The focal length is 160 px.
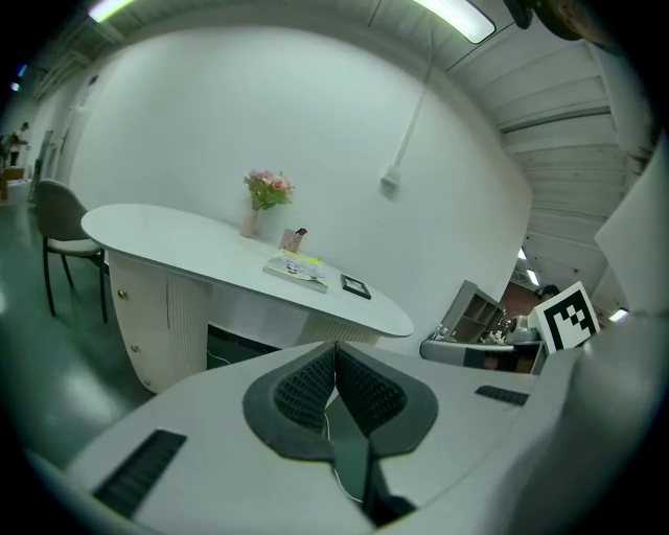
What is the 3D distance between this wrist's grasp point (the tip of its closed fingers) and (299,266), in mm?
446

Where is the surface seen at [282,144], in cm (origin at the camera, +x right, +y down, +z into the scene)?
(-27.0, -63.5, 68.1)

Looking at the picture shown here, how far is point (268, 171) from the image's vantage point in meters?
0.590

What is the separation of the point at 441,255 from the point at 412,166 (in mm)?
655

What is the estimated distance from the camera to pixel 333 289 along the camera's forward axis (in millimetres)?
522

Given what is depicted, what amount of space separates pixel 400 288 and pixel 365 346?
104.4 cm

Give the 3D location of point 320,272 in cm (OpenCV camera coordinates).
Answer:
(-5.3, 2.1, 58.2)

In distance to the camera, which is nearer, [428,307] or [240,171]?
[240,171]

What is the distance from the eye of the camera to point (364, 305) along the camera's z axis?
1.652 ft

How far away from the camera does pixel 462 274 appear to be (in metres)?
1.135

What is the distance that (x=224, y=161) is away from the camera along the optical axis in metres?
0.644

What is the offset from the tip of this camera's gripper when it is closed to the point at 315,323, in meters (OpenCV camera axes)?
(-0.076, 0.146, 0.422)

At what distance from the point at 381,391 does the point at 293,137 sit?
0.990 meters

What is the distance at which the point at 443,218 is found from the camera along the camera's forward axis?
96.1cm

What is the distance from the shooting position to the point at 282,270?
440 mm

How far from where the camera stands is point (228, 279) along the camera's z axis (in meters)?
0.300

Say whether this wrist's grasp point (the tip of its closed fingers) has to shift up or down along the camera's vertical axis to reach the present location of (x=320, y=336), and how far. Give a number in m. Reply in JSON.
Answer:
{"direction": "down", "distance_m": 0.193}

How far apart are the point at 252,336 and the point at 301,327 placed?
1.157 ft

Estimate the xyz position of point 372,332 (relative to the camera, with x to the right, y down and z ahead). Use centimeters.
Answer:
(9.9, 17.3, 38.8)

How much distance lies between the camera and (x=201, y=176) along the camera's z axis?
63.6 cm

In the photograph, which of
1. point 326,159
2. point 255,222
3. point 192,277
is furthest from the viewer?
point 326,159

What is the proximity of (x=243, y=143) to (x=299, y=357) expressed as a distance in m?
1.006

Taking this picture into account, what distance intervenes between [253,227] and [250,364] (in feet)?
2.342

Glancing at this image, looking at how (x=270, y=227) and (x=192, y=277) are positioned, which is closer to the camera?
(x=192, y=277)

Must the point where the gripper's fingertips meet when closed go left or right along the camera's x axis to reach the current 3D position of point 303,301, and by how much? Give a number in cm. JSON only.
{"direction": "left", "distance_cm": 8.1}

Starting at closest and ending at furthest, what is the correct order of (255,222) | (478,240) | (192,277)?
(192,277) < (255,222) < (478,240)

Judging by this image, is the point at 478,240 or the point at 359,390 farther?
the point at 478,240
